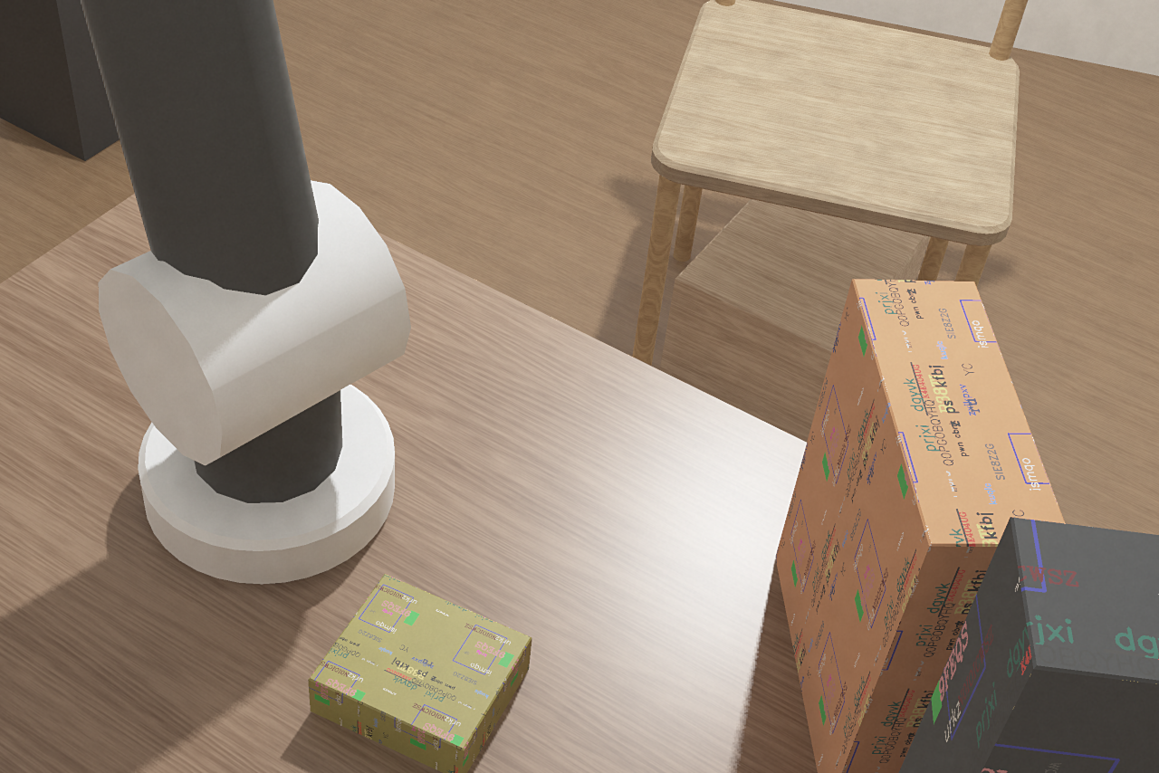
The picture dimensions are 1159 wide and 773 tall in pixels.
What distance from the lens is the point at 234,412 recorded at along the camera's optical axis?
2.292ft

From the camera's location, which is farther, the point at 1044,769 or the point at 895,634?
the point at 895,634

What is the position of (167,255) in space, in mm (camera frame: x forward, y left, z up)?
(696, 189, 60)

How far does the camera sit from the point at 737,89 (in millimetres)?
1951

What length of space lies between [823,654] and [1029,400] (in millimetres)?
1621

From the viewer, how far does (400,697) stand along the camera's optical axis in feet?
2.364

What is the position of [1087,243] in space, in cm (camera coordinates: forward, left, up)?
(254.0, -84.9, 23.8)

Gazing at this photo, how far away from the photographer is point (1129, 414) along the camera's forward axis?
225.3cm

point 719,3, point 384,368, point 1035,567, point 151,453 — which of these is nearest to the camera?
point 1035,567

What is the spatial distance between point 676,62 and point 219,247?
7.351 ft

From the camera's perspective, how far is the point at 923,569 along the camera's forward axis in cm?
59.5

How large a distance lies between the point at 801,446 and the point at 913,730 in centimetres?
25.2

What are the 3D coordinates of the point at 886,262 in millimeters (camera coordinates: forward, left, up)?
(2137, -431, 174)

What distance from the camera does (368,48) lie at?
2.776 m

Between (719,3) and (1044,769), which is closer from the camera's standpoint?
(1044,769)

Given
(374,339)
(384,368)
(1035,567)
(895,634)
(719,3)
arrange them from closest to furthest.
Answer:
(1035,567)
(895,634)
(374,339)
(384,368)
(719,3)

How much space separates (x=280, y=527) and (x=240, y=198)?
0.188 meters

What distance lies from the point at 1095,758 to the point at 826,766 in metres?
0.294

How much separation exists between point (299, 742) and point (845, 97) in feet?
4.676

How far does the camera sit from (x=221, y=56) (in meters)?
0.640

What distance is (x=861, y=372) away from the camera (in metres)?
0.679

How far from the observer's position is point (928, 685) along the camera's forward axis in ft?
2.144
